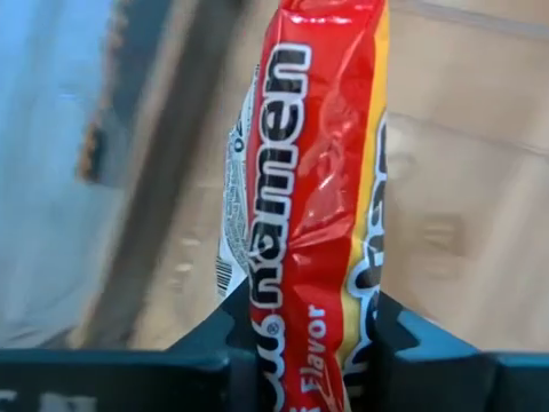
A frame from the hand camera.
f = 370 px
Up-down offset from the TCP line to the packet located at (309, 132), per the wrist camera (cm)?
Should be 4.7 centimeters up.

